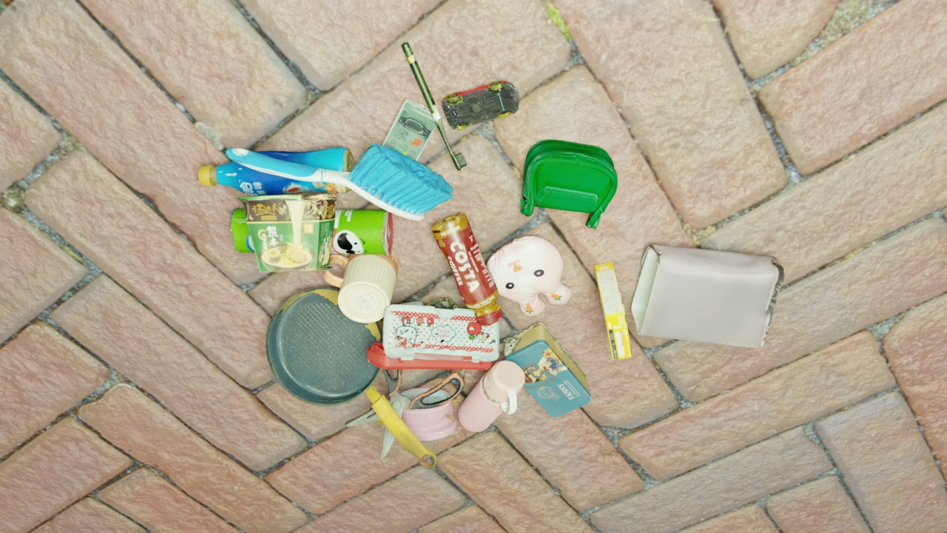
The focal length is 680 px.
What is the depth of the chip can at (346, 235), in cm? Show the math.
Edge pixels: (231, 231), (393, 232)
True size parallel to the image plane ≈ 24.5 cm
Size in the image = √((393 - 231)² + (232 - 231)²) = 162 px
Distance from the camera = focal length × true size / size in the image = 680 × 24.5 / 162 = 102.8 cm
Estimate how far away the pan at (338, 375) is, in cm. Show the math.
Edge pixels: (271, 319), (436, 460)
True size parallel to the image plane ≈ 35.2 cm
Size in the image = √((436 - 271)² + (460 - 319)²) = 217 px
Distance from the camera = focal length × true size / size in the image = 680 × 35.2 / 217 = 110.3 cm
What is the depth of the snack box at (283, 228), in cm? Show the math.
Edge pixels: (232, 229), (333, 229)
True size parallel to the image plane ≈ 13.9 cm
Size in the image = 333 - 232 = 101 px
Distance from the camera = focal length × true size / size in the image = 680 × 13.9 / 101 = 93.6 cm
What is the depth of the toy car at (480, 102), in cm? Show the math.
Edge pixels: (445, 114), (518, 93)
True size parallel to the image plane ≈ 10.4 cm
Size in the image = √((518 - 445)² + (114 - 93)²) = 76 px
Distance from the camera = focal length × true size / size in the image = 680 × 10.4 / 76 = 93.1 cm
